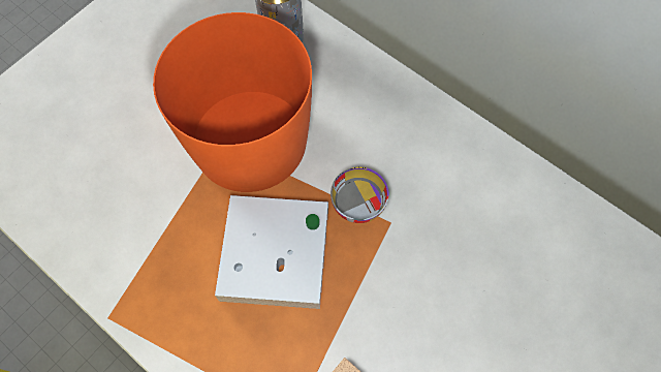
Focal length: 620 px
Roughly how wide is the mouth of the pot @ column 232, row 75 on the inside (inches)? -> 7.4
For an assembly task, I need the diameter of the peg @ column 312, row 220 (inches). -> 0.7
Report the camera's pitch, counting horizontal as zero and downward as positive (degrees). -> 66
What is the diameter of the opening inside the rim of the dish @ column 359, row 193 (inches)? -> 2.9
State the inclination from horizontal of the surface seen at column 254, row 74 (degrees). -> 84
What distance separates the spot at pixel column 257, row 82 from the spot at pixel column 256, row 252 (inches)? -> 10.4
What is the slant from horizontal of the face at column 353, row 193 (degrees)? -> 0
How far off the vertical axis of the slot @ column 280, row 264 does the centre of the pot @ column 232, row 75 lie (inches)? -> 8.0
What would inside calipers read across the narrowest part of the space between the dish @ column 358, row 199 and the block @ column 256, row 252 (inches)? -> 0.2
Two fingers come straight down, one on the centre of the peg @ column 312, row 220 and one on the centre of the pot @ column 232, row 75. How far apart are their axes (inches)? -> 6.7
